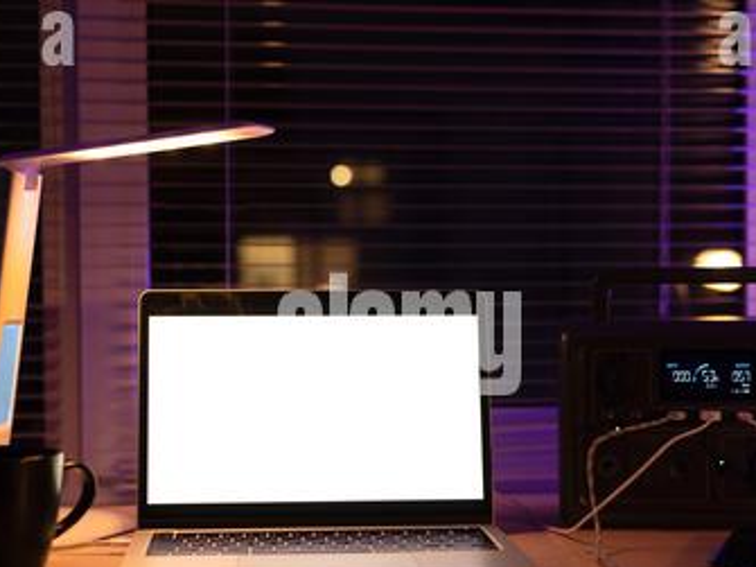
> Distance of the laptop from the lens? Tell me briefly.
From the lens, the laptop is about 1.50 m away.
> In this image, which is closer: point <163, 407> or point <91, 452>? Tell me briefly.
Depth-wise, of point <163, 407> and point <91, 452>, the nearer is point <163, 407>.
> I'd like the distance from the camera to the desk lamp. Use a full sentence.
The distance from the camera to the desk lamp is 1.54 m.
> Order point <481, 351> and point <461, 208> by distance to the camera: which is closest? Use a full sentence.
In this photo, of point <481, 351> and point <461, 208>, the one closer to the camera is point <481, 351>.
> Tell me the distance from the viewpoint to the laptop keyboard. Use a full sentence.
The laptop keyboard has a depth from the camera of 1.42 m.
